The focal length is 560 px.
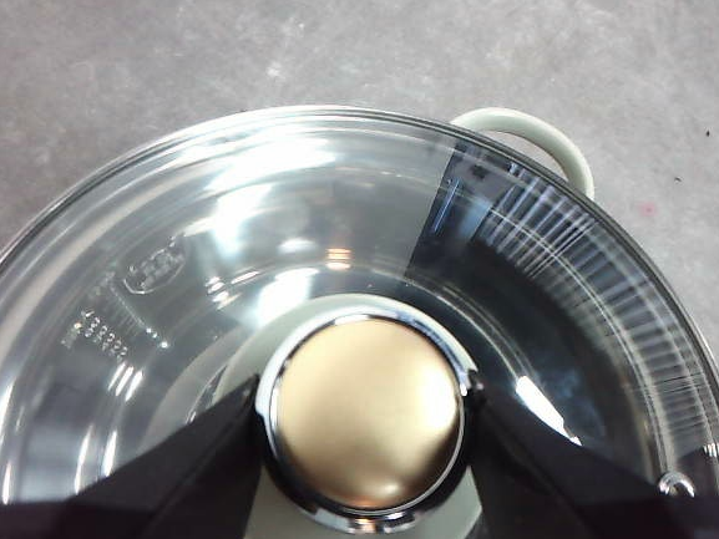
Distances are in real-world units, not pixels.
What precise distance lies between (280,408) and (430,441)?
0.029 m

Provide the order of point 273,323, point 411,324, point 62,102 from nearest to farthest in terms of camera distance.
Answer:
point 411,324 < point 273,323 < point 62,102

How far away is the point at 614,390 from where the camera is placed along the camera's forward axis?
0.210 metres

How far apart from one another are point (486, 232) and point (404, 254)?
0.040 meters

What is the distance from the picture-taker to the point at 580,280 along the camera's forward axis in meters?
0.215

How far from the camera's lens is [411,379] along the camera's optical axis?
0.109 metres

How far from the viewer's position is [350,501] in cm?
10.0

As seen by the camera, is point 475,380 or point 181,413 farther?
point 181,413

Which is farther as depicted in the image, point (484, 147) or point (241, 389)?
point (484, 147)

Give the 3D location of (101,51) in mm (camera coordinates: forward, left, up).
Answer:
(386, 173, 147)

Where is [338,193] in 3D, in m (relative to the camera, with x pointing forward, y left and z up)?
(0.230, 0.009, 0.031)

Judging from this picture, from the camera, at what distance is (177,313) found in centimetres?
23.0

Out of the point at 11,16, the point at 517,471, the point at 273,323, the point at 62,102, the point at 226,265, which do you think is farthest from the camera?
the point at 11,16

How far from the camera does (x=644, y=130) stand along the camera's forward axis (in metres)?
0.409

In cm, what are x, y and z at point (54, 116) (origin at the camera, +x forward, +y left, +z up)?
(36.2, 19.3, 9.7)

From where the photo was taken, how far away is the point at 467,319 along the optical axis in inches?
10.43

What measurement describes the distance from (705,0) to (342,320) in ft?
1.700

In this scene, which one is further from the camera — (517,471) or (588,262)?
(588,262)

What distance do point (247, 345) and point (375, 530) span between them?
60 millimetres

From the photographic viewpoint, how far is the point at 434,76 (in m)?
0.409

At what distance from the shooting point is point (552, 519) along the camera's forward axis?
8.1 centimetres
